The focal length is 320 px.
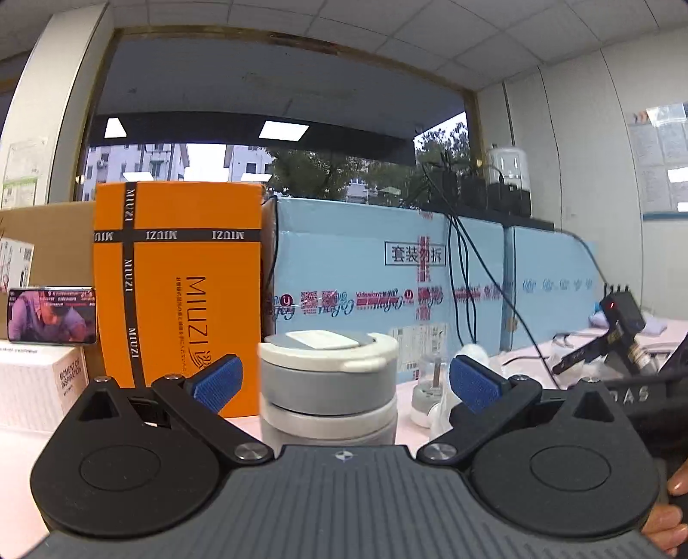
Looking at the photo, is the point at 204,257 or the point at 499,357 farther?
the point at 499,357

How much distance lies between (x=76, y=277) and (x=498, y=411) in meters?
0.482

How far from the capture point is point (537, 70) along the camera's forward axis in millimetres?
2061

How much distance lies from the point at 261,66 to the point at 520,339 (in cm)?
302.3

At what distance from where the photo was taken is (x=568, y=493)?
40 millimetres

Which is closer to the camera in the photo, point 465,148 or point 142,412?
point 142,412

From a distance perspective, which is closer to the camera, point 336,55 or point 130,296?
point 130,296

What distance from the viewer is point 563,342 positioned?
683mm

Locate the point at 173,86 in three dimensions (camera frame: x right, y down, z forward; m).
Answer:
(-1.764, -2.005, 2.517)

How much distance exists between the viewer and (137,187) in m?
0.299

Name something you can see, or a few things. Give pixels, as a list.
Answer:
- grey-and-white container (329, 387)

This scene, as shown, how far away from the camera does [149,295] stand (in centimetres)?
32.0

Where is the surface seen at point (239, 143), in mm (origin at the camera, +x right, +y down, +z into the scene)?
(-1286, -1682, 3532)

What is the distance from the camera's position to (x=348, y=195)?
154.24 inches

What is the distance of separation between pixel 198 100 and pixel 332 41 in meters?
1.747

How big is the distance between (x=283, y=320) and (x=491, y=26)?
2.609m

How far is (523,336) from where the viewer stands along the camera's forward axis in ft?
2.204

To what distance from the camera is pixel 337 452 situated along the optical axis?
62 mm
